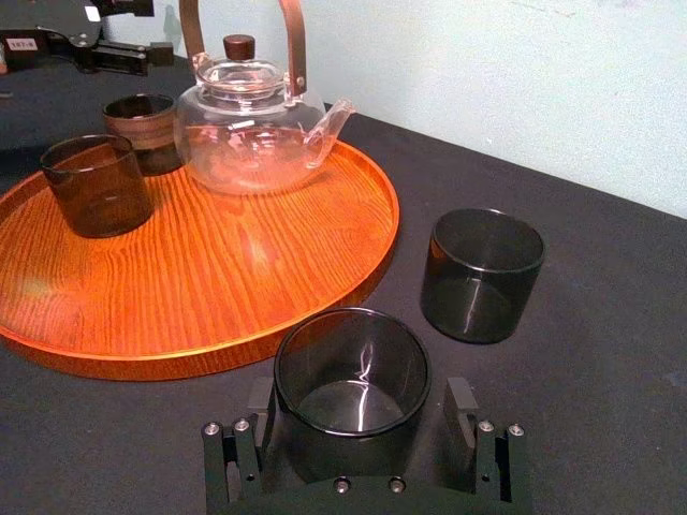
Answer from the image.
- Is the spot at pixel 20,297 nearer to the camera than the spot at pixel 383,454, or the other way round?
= spot at pixel 383,454
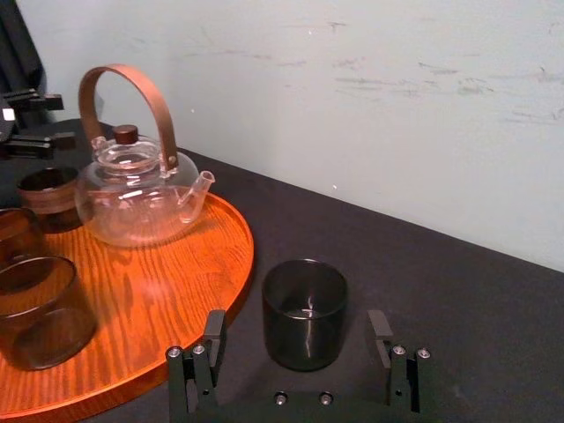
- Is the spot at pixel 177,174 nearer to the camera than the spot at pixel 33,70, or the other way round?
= spot at pixel 177,174
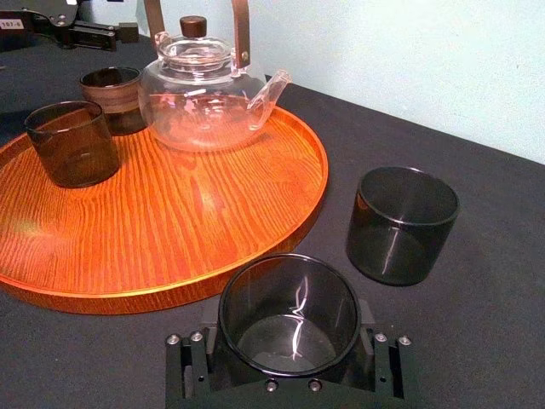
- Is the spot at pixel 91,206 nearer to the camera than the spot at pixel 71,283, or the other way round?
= spot at pixel 71,283
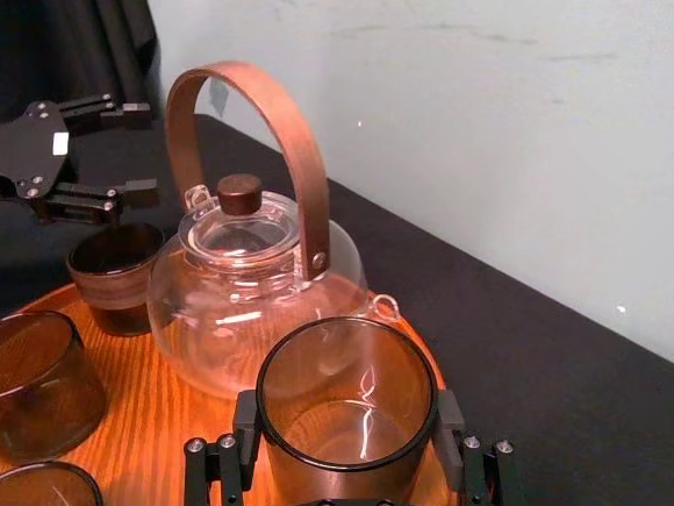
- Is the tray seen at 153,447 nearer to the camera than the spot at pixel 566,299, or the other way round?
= tray seen at 153,447
